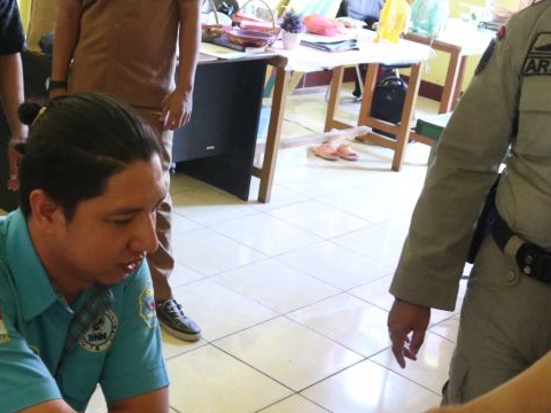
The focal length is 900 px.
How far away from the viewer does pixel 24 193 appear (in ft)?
4.14

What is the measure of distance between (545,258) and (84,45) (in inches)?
82.8

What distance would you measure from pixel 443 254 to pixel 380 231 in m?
2.80

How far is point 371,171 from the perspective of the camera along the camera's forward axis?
18.8 ft

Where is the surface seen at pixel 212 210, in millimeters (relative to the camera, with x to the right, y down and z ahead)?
(-334, 23, 4733)

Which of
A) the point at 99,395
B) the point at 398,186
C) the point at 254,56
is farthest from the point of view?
the point at 398,186

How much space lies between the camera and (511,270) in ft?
6.14

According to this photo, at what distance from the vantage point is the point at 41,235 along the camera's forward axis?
49.7 inches

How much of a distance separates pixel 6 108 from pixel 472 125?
62.1 inches

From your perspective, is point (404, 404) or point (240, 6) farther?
point (240, 6)

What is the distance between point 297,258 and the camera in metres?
4.26

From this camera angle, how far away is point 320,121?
6.69 metres

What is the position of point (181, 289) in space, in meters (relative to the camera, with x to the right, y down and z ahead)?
(-0.40, 0.35, 3.76)

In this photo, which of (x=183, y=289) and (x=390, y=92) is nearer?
(x=183, y=289)

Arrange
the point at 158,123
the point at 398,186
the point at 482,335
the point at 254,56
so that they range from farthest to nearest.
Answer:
the point at 398,186
the point at 254,56
the point at 158,123
the point at 482,335

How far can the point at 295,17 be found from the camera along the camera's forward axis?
4.81 meters

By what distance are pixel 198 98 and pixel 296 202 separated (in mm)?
843

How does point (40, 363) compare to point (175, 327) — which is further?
point (175, 327)

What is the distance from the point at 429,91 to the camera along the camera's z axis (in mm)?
7640

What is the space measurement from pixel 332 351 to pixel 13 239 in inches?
90.0

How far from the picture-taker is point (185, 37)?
3425 millimetres

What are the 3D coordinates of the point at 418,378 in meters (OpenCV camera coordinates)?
(0.52, 0.63, 3.33)

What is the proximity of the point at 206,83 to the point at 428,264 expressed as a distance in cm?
283
